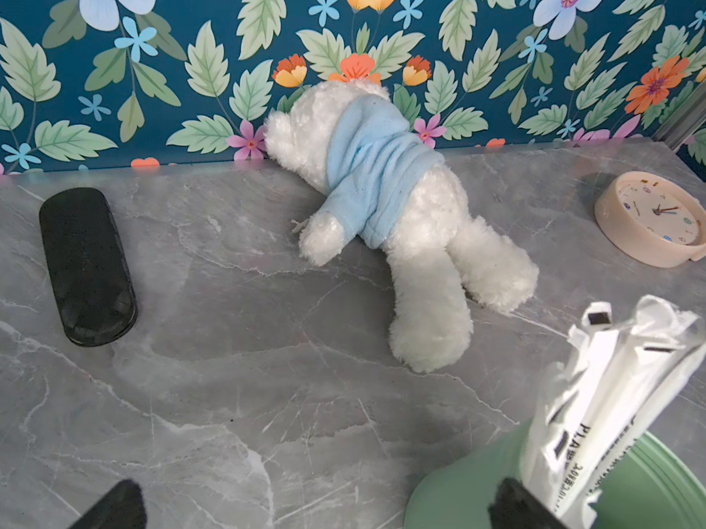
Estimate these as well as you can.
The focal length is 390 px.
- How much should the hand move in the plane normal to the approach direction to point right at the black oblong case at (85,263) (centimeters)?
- left 21.1 cm, then down 5.9 cm
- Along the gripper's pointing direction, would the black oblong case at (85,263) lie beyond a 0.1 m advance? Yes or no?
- yes
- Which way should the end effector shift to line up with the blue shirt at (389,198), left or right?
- right
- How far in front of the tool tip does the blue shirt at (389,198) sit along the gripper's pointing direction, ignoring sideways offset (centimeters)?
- 28.8 cm
